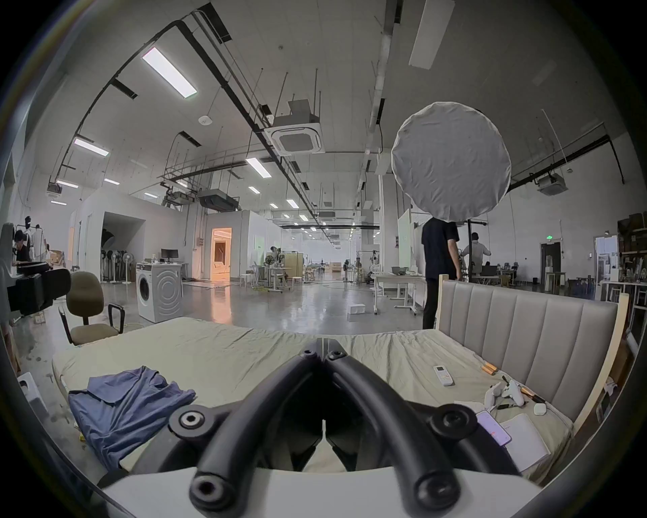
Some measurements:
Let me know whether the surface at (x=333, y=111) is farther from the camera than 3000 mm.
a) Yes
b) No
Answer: a
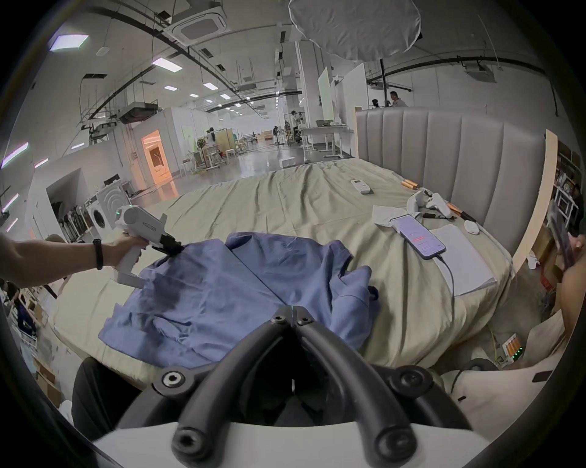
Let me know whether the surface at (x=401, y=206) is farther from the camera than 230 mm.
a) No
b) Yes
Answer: b
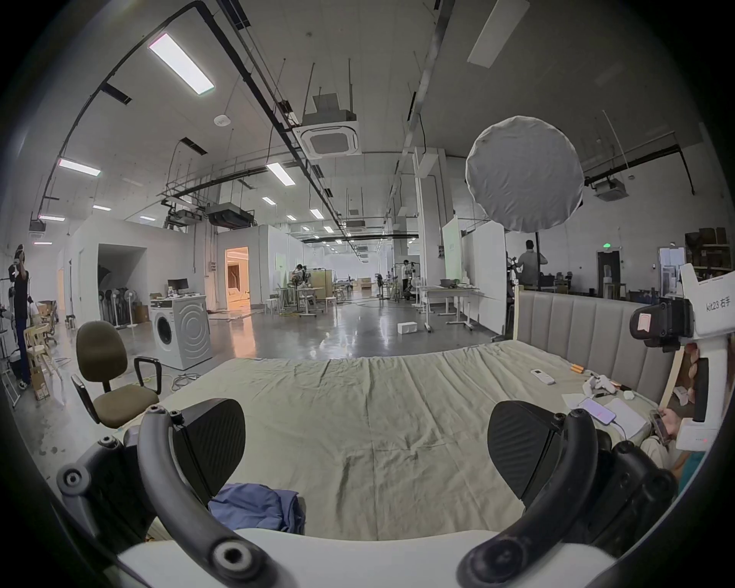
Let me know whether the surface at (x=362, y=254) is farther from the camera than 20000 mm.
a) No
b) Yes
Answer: a
